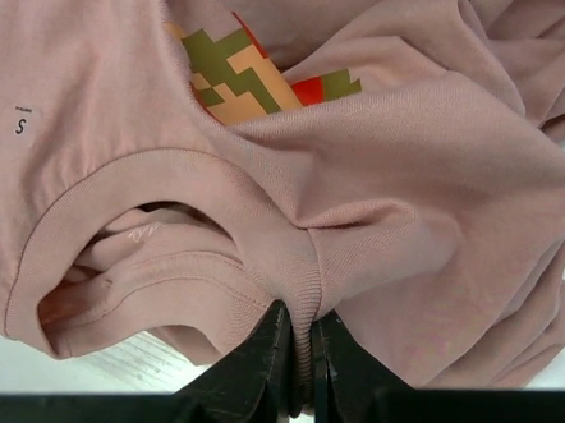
> How far is the surface at <559, 315> beyond the surface at <275, 197> as seen from the camera? Roughly is fine.
8 cm
> Work out how far the surface at <490, 410> is from the camera's viewpoint. Roughly is fine.
3 cm
> What's the difference between how far the surface at <193, 350> is and how far the surface at <344, 175> is from the camera? Roughly is fine.
9 cm
> Depth to the surface at <260, 272>, please. Roughly is fine.
13 cm
> The surface at <413, 289> is how far from the camera? Roughly is fine.
17 cm
> Give an estimate of the distance between the surface at <275, 197> and the surface at <490, 410>. Roughly is fine.
11 cm
> Kindly provide the distance between the surface at <559, 315> and the surface at <413, 289>. Roughly is fine.
10 cm
